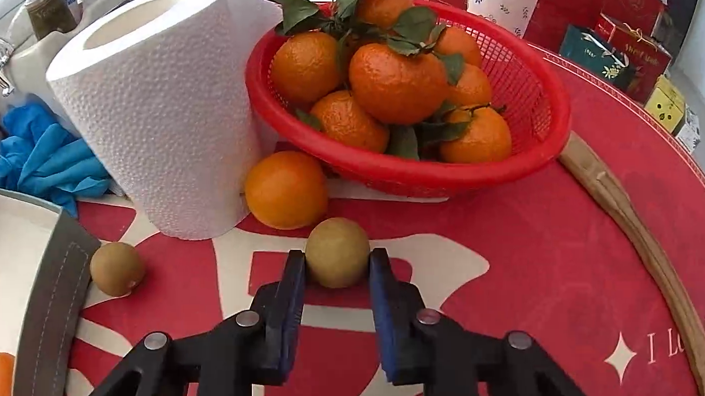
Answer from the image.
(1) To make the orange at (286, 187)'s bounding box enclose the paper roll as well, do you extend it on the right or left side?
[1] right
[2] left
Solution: 2
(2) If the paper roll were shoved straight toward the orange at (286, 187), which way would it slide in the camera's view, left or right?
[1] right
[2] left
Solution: 1
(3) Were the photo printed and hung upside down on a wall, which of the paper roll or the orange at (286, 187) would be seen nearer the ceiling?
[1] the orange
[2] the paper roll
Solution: 1
